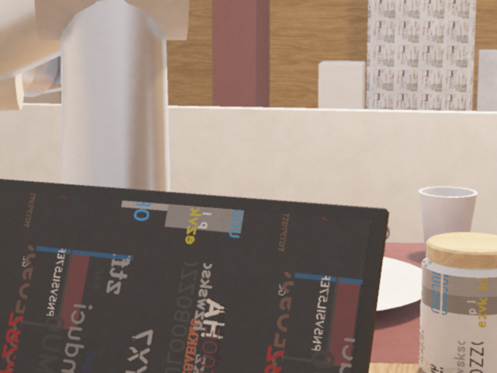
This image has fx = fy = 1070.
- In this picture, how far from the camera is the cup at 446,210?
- 1.29 m, roughly.
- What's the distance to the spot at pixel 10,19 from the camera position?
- 0.90 m or so.
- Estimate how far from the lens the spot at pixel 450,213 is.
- Depth: 1.29 m.
